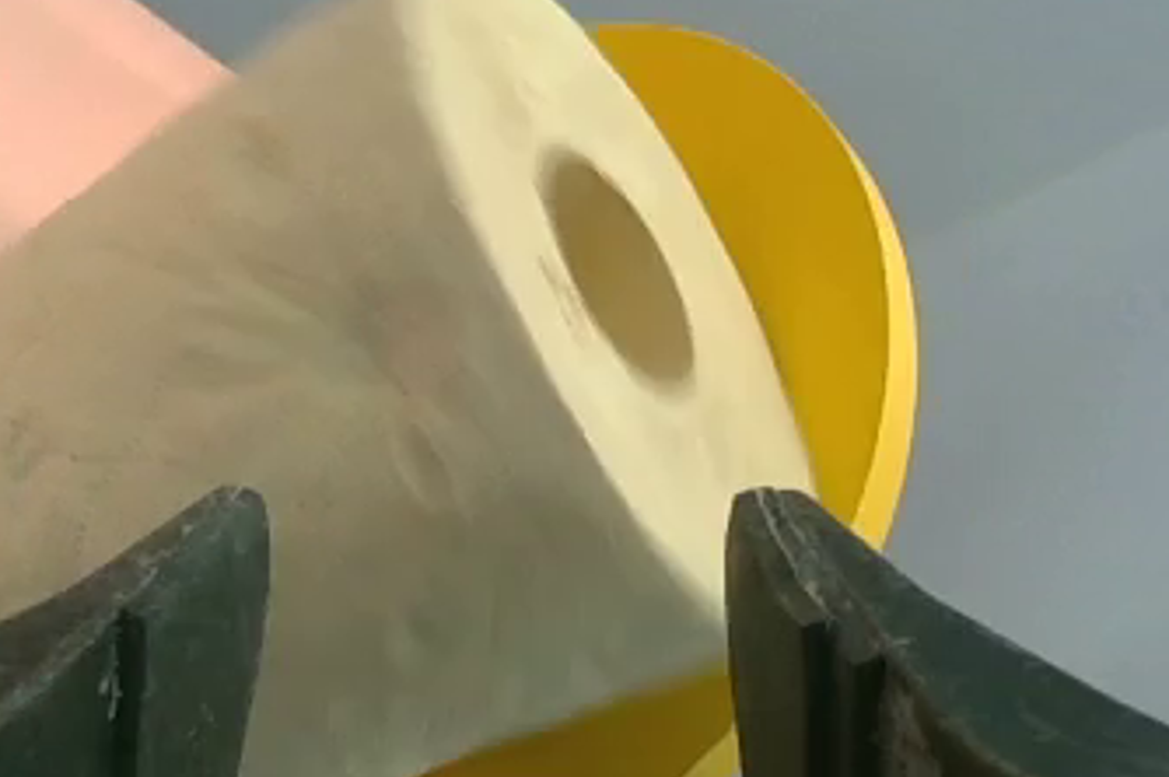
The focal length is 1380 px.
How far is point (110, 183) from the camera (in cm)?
19.0
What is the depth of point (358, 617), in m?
0.176
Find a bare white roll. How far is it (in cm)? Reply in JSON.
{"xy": [411, 288], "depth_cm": 16.3}
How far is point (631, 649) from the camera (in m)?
0.177
